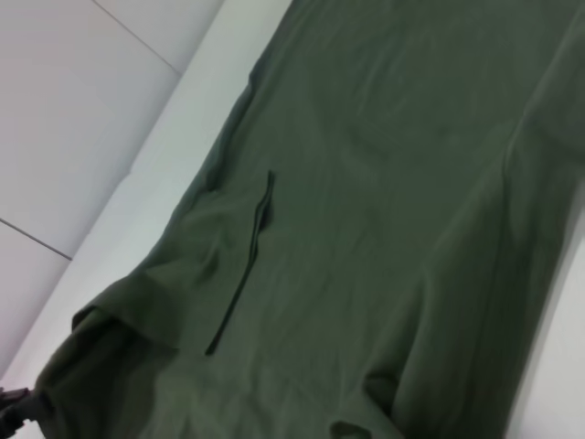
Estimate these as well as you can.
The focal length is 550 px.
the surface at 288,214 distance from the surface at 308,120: 11 centimetres.
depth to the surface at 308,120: 51 centimetres.
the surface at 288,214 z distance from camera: 44 centimetres.
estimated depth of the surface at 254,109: 63 centimetres.
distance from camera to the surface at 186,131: 79 centimetres.
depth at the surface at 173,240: 54 centimetres.
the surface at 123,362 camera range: 49 centimetres.
